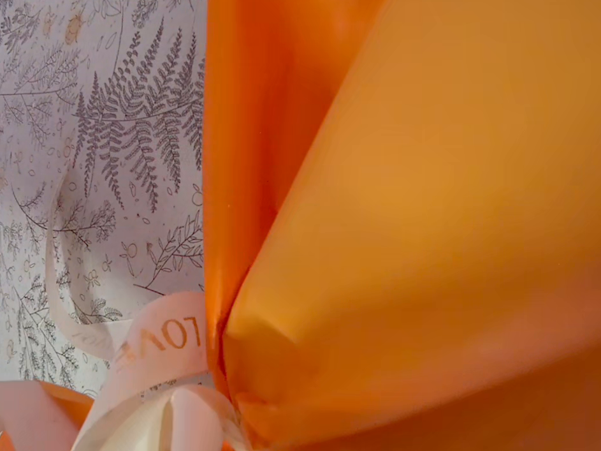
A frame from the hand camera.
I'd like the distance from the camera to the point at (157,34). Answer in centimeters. Somewhere near 24.3 cm.
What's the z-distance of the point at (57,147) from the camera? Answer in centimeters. 29.0 cm from the camera.
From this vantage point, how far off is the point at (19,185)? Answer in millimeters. 317 mm.
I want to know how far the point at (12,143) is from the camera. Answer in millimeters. Its depth is about 333 mm.
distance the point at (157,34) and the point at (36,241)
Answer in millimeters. Approximately 169 mm.
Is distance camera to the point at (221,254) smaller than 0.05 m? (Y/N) N
